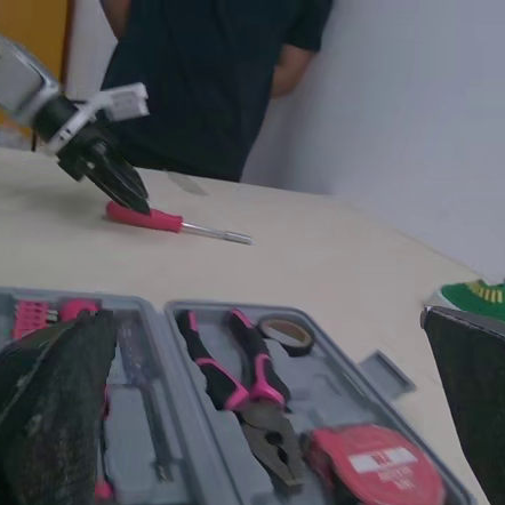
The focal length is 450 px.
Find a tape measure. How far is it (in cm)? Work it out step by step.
Location: (374, 473)
Edges: (318, 476), (437, 473)
Size in the image = sqrt((437 - 318)**2 + (476 - 473)**2) = 119 px
Actual size ~ 5.8 cm
Distance from the camera = focal length * actual size / size in the image = 450 * 5.8 / 119 = 21.9 cm
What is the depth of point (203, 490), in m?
0.184
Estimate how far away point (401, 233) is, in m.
0.848
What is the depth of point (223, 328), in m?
0.326
